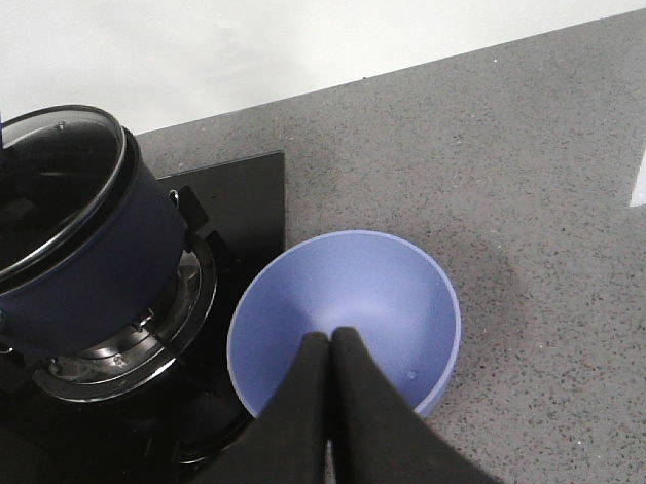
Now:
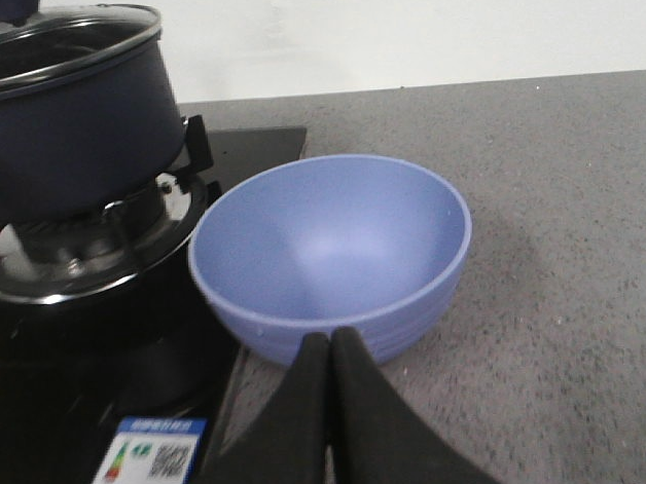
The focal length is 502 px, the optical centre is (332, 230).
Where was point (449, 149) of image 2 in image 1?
[422, 157]
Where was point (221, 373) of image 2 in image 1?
hidden
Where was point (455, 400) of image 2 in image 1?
[467, 439]
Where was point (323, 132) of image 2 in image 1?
[300, 150]
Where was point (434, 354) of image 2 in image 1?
[444, 396]
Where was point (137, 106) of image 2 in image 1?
[144, 232]
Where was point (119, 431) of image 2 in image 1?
out of view
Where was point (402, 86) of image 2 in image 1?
[364, 77]
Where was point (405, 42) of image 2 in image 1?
[360, 35]
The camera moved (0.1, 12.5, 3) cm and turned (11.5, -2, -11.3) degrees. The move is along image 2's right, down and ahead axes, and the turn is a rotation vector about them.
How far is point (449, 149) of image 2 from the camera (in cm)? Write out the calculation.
Match in image 1: (422, 157)
Lens distortion: small
Corrected for the turn = (422, 157) rotated by (-11.5, 2, 11.3) degrees = (442, 278)
Disparity in y = 278 - 149 = 129 px
Pixels from centre = 278 - 230 = 48 px
Depth = (focal length × move down - pixels from centre × move ahead) / disparity = (502 × 12.5 - 48 × 3) / 129 = (6275 - 144) / 129 = 6131 / 129 = 47.5 cm
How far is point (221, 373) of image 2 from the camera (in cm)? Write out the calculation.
Match in image 1: hidden, so can't triangulate
Depth ≈ 28.4 cm
